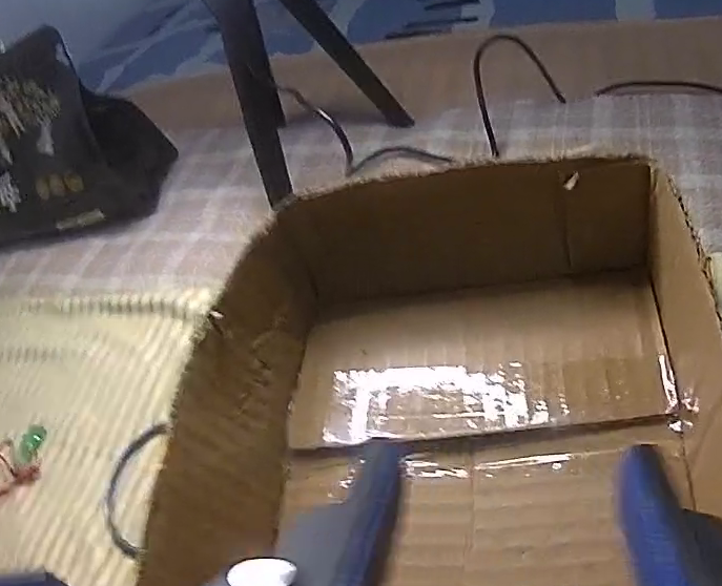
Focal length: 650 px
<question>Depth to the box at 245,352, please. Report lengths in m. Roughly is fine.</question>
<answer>0.26 m.</answer>
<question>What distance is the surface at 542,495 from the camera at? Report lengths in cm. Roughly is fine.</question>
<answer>21 cm.</answer>
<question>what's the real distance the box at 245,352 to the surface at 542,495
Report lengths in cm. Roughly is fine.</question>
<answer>13 cm.</answer>
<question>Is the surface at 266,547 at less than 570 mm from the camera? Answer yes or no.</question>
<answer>Yes.</answer>
